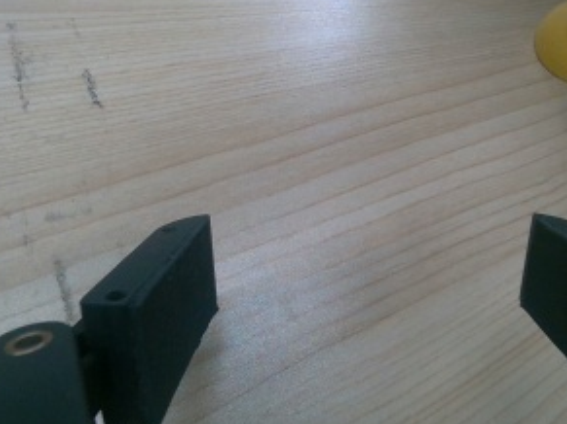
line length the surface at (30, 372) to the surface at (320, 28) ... 0.175m
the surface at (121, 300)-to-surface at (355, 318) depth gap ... 0.063m
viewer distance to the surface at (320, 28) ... 0.190m
